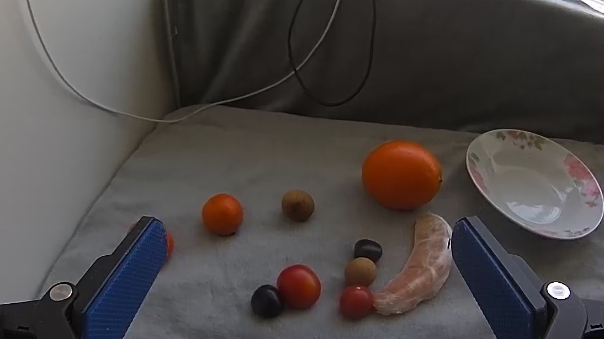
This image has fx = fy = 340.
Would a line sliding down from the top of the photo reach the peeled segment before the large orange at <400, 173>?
no
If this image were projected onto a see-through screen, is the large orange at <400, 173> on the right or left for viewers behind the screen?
left
